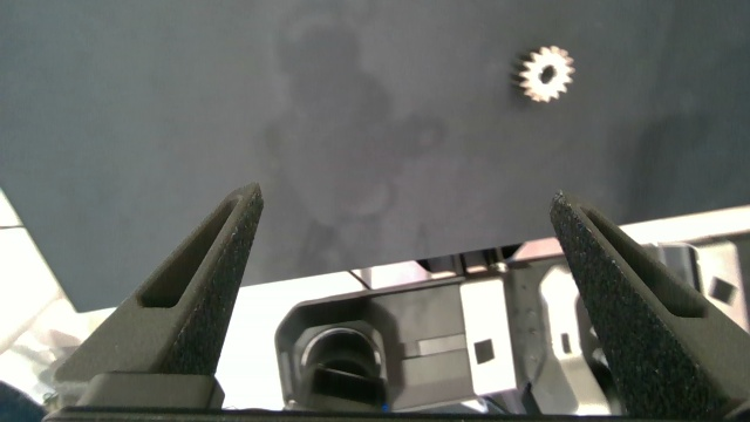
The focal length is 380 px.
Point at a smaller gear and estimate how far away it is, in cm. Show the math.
Location: (545, 75)
Opposite edges: (543, 47), (549, 99)
Size in pixels = √((549 − 543)² + (99 − 47)²) = 52 px
Real size ≈ 4.2 cm
Depth = focal length × real size / size in pixels = 380 × 4.2 / 52 = 30.7 cm
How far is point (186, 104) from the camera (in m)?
0.30
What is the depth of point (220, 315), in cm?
9.2
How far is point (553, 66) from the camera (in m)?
0.30
